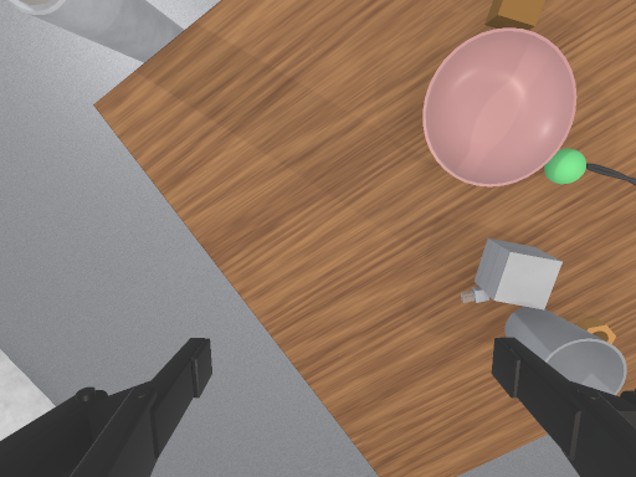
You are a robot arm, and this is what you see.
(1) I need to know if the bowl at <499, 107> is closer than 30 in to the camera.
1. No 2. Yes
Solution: 2
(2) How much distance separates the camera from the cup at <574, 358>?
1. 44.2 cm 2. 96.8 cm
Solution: 1
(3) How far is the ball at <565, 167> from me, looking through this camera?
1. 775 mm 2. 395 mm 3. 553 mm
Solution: 2
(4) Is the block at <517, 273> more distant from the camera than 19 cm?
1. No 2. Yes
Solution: 2
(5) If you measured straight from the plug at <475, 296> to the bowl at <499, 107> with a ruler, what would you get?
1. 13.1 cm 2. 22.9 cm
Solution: 2
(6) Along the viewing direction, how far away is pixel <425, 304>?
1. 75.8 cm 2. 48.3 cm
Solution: 2
